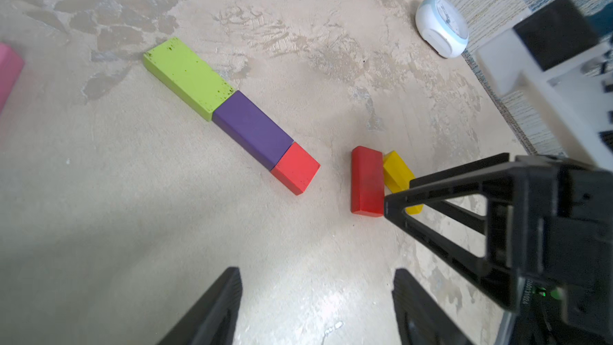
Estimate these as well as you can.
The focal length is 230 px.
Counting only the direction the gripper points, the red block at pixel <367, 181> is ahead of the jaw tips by 0.126 metres.
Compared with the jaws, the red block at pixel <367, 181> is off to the right.
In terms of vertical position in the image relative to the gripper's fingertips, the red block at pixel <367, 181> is further up.
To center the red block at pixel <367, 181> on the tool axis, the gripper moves 0.045 metres to the right and 0.039 metres down.
